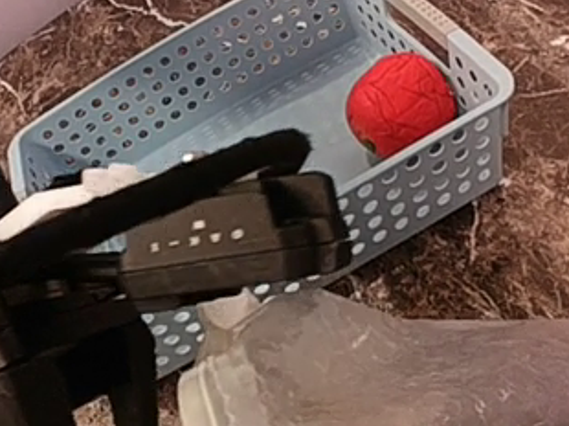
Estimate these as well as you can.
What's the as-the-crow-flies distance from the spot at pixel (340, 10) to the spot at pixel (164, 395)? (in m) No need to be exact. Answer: Looks like 0.32 metres.
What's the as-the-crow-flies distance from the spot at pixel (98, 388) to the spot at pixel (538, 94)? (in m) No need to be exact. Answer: Looks like 0.36 metres.
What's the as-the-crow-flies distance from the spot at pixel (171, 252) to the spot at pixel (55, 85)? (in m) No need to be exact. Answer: Looks like 0.55 metres.
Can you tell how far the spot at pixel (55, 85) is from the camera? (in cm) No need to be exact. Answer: 62 centimetres from the camera.
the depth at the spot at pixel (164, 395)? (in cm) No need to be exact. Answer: Its depth is about 37 centimetres.
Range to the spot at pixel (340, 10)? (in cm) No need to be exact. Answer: The spot at pixel (340, 10) sits about 48 centimetres away.
